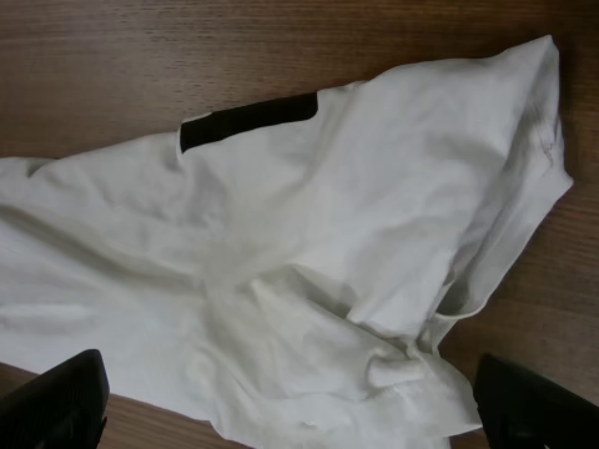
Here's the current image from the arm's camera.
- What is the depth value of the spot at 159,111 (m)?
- About 0.257 m.
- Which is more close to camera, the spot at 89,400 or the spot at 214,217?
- The spot at 89,400.
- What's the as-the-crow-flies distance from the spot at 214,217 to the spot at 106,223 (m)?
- About 0.090 m.
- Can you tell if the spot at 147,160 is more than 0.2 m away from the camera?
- Yes.
